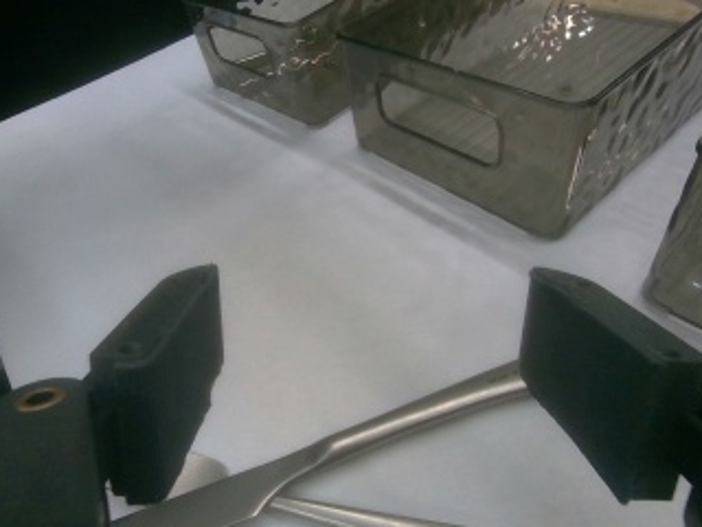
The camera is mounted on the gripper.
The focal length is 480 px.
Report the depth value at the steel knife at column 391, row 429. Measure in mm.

186 mm

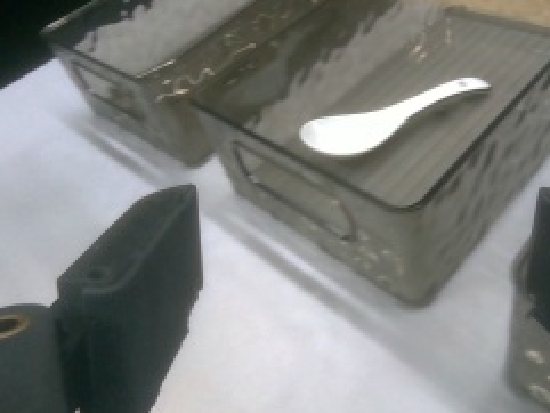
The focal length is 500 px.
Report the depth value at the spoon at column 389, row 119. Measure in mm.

311 mm

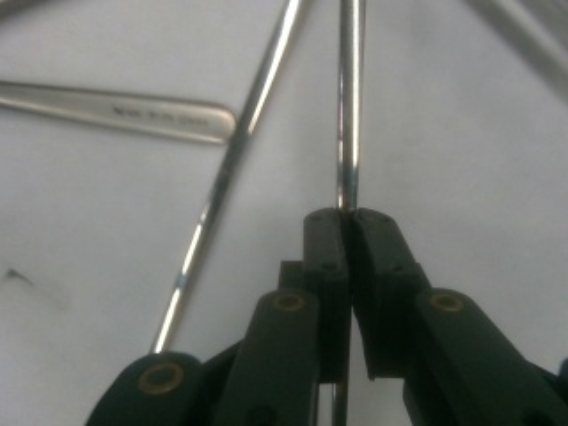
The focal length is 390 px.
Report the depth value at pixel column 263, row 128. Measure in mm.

129 mm

